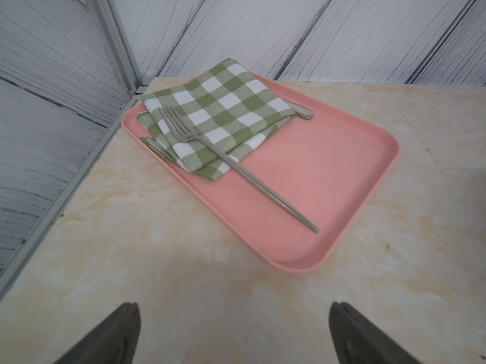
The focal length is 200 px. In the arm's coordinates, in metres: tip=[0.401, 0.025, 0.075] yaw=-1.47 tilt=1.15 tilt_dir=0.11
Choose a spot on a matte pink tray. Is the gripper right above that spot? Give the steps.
Matte pink tray: pixel (308, 164)
Where the gripper would land: (228, 326)
Error right in the image ≈ 0.093 m
Error up in the image ≈ 0.144 m
Image right, in the arm's axes = (cos(yaw), sin(yaw)) = (cos(-1.47), sin(-1.47)) = (0.101, -0.995)
Image up, in the arm's axes = (-sin(yaw), cos(yaw)) = (0.995, 0.101)
Move = error right × image right + error up × image up = 0.093 × (0.101, -0.995) + 0.144 × (0.995, 0.101) = (0.153, -0.078) m
Target = tip + move = (0.401, 0.025) + (0.153, -0.078) = (0.554, -0.053) m
Length of the move = √(0.153² + (-0.078)²) = 0.172 m
Lined up (within 0.02 m)? 0.172 ≥ 0.02, so no
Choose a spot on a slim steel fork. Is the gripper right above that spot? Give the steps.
Slim steel fork: pixel (232, 164)
Where the gripper would land: (228, 326)
Error right in the image ≈ 0.007 m
Error up in the image ≈ 0.139 m
Image right, in the arm's axes = (cos(yaw), sin(yaw)) = (cos(-1.47), sin(-1.47)) = (0.101, -0.995)
Image up, in the arm's axes = (-sin(yaw), cos(yaw)) = (0.995, 0.101)
Move = error right × image right + error up × image up = 0.007 × (0.101, -0.995) + 0.139 × (0.995, 0.101) = (0.139, 0.007) m
Target = tip + move = (0.401, 0.025) + (0.139, 0.007) = (0.540, 0.032) m
Length of the move = √(0.139² + 0.007²) = 0.139 m
Lined up (within 0.02 m)? 0.139 ≥ 0.02, so no
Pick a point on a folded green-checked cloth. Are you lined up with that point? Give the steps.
Folded green-checked cloth: pixel (223, 103)
Where the gripper would land: (228, 326)
Error right in the image ≈ -0.004 m
Error up in the image ≈ 0.244 m
Image right, in the arm's axes = (cos(yaw), sin(yaw)) = (cos(-1.47), sin(-1.47)) = (0.101, -0.995)
Image up, in the arm's axes = (-sin(yaw), cos(yaw)) = (0.995, 0.101)
Move = error right × image right + error up × image up = -0.004 × (0.101, -0.995) + 0.244 × (0.995, 0.101) = (0.242, 0.029) m
Target = tip + move = (0.401, 0.025) + (0.242, 0.029) = (0.643, 0.054) m
Length of the move = √(0.242² + 0.029²) = 0.244 m
Lined up (within 0.02 m)? 0.244 ≥ 0.02, so no
